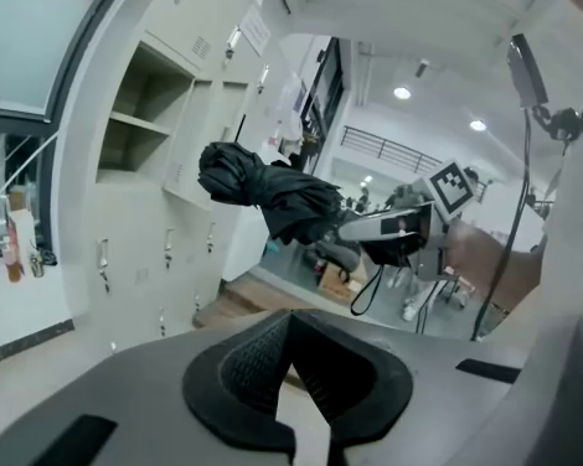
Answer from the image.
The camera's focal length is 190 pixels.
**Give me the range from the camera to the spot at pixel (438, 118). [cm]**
about 428.6 centimetres

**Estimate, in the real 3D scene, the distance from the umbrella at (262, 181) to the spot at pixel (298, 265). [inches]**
about 73.6 inches

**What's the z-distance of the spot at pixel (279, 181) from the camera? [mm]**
about 241 millimetres

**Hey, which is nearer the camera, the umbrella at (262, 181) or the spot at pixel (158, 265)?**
the umbrella at (262, 181)

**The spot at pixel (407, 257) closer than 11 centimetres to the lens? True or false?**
false

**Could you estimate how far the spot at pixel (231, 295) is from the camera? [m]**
about 1.420 metres

